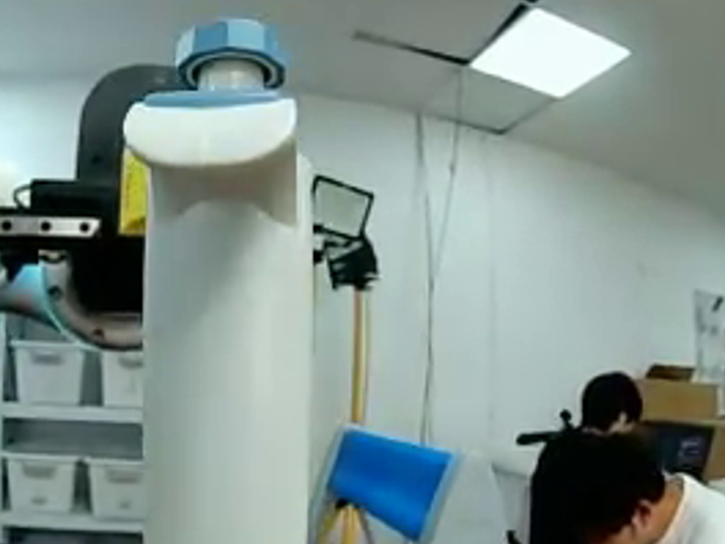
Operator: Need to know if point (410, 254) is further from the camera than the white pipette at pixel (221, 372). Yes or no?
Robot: yes
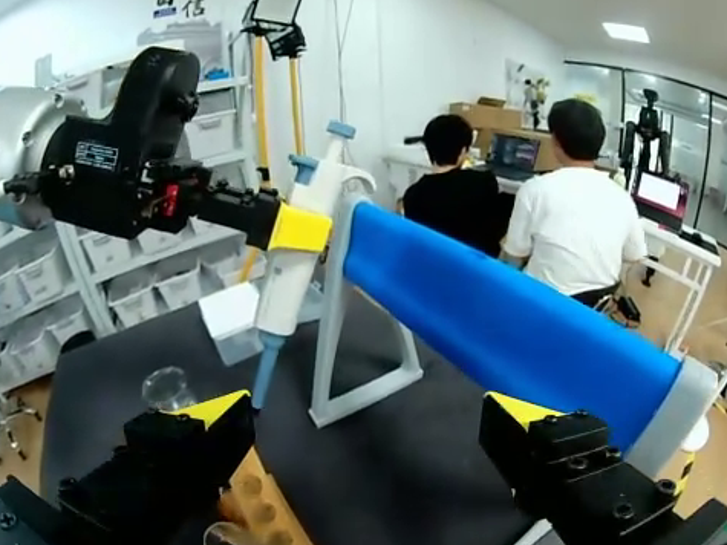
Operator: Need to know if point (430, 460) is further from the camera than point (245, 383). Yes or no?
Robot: no
